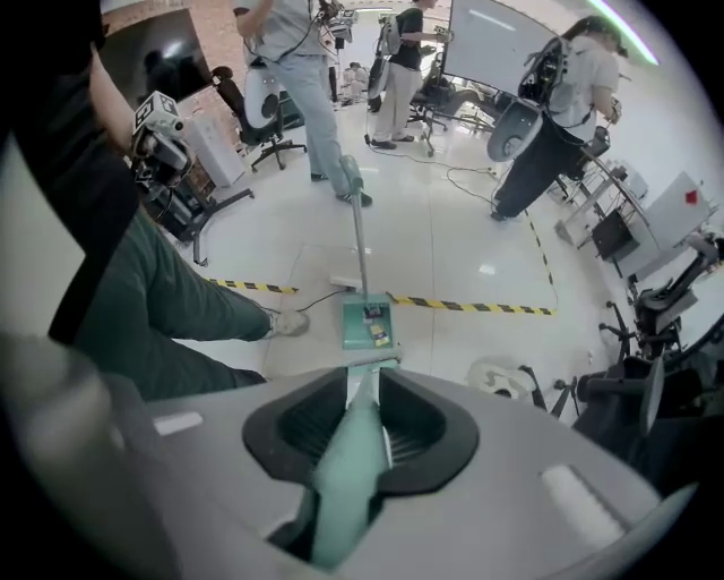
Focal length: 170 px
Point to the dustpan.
(353, 330)
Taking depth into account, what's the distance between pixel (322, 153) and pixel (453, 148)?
About 168.9 centimetres
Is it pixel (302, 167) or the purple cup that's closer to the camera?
Not found
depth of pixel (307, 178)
About 135.1 centimetres
